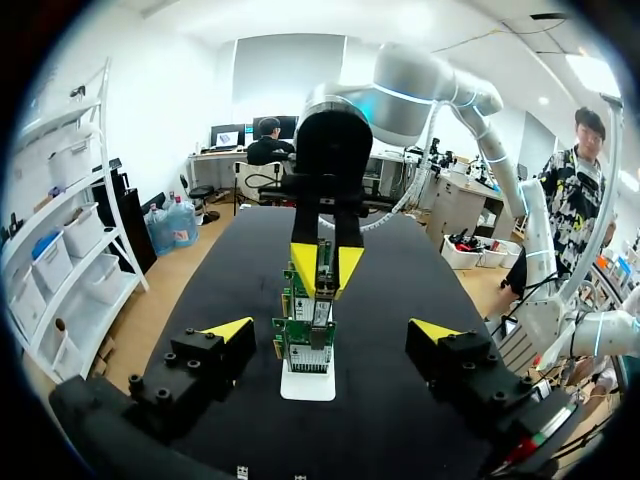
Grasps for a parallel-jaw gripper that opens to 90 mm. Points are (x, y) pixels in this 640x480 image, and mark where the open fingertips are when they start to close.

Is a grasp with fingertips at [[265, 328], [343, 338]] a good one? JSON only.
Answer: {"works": true}

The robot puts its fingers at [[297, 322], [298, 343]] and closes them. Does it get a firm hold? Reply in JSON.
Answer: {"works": false, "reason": "blocked"}

